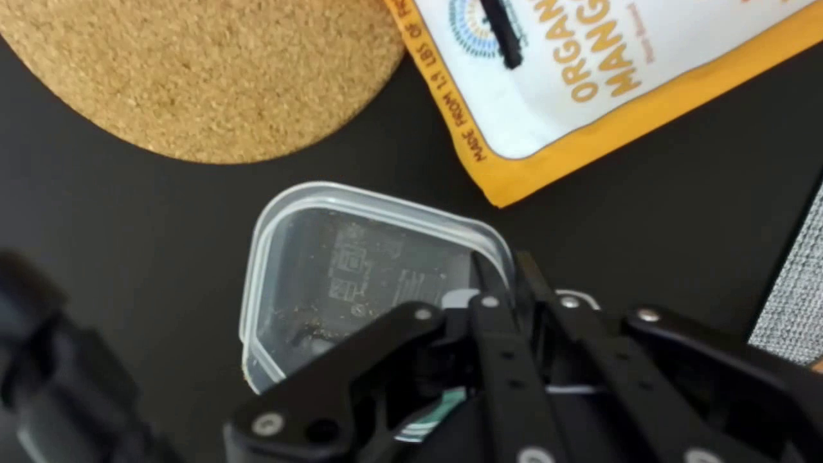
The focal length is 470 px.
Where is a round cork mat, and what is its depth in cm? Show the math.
Location: (213, 78)
Edges: (42, 82), (386, 82)
Size in the image = 386 - 42 = 344 px
True size ≈ 14.8 cm
Depth = focal length · true size / size in the image = 470 · 14.8 / 344 = 20.2 cm
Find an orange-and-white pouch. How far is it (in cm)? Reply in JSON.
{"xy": [578, 83], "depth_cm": 18.4}
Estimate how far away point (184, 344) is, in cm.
24.8
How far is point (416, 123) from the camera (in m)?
0.200
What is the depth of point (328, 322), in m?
0.204
